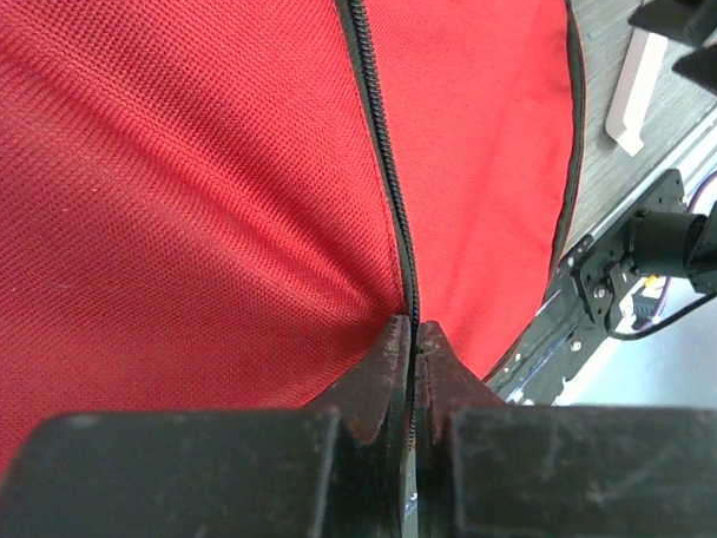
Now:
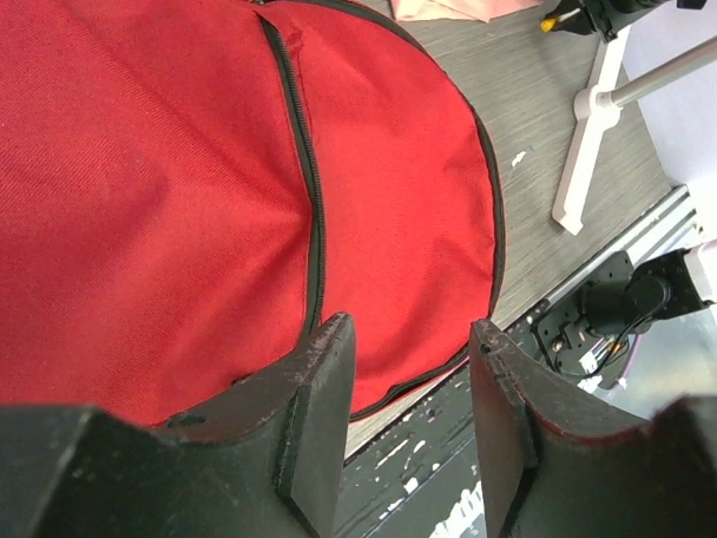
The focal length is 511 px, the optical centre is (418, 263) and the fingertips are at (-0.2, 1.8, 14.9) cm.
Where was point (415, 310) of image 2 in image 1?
[471, 306]
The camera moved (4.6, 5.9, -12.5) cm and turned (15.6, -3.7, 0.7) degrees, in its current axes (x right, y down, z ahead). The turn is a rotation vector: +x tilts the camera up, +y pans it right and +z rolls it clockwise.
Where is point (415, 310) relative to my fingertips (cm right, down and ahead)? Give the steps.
Same point in image 1: (471, 306)
Lens distortion: small
Without the rotation = (471, 306) rotated by (-15.6, 3.7, -0.7) degrees = (511, 453)
Shift in y = 453 - 310 = 143 px
Pixels from centre = 453 - 263 = 190 px
Depth = (focal length × move down - pixels from centre × move ahead) / shift = (511 × 5.9 - 190 × (-12.5)) / 143 = (3014.9 - (-2375)) / 143 = 5389.9 / 143 = 37.7 cm
Right of the camera = (x - centre x) × depth / focal length = (415 - 418) × 37.7 / 511 = -0.2 cm
Down from the camera = (y - centre y) × depth / focal length = (310 - 263) × 37.7 / 511 = 3.5 cm
From the fingertips = (right, down, depth) - fingertips = (-0.2, 3.5, 37.7) - (-0.2, 1.8, 14.9) = (0.0, 1.7, 22.8) cm
If I closed now, would that point be between the fingertips? no
